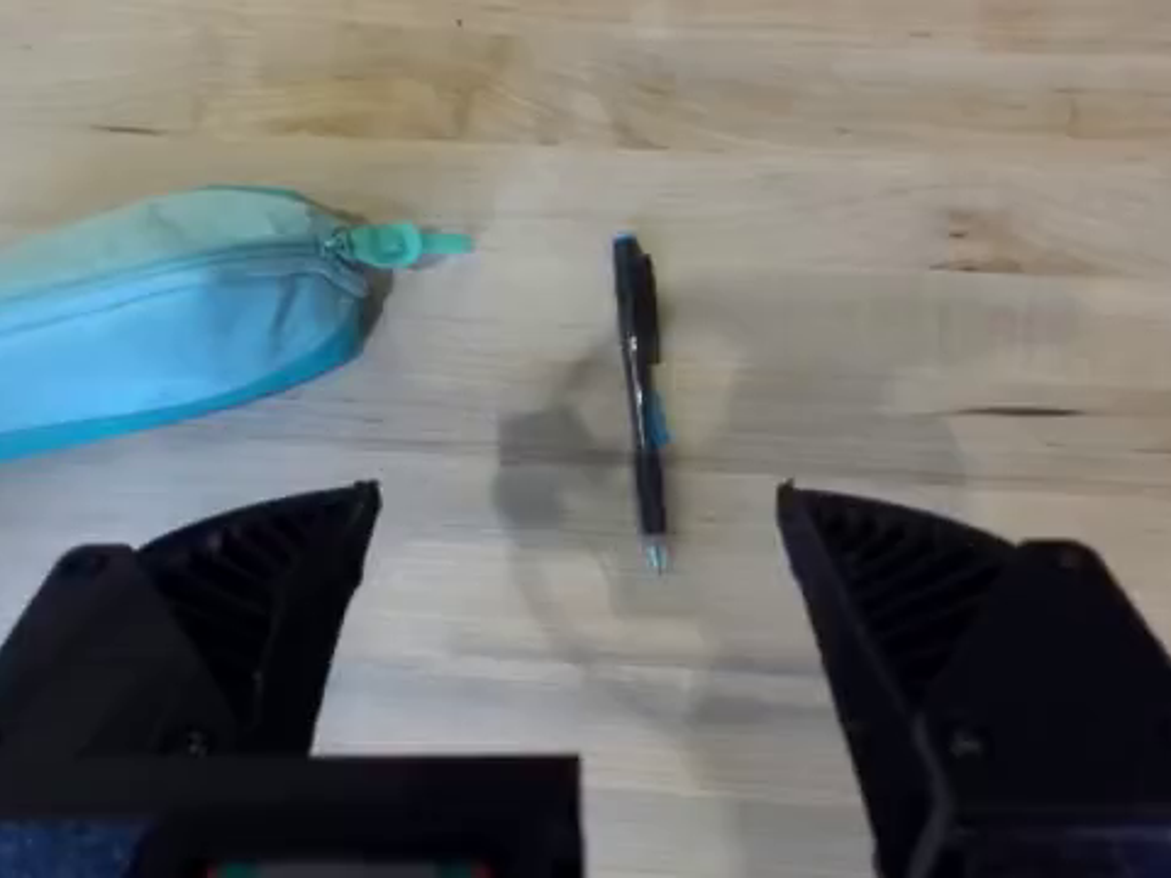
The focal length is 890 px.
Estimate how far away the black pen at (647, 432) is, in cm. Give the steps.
True size: about 14.6 cm
Opposite edges: (630, 234), (659, 569)
Apparent size = sqrt((659 - 630)^2 + (569 - 234)^2) = 336 px
Distance = focal length * true size / apparent size = 890 * 14.6 / 336 = 38.7 cm
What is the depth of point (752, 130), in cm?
38.0
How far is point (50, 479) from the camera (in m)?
0.411
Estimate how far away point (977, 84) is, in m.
0.373
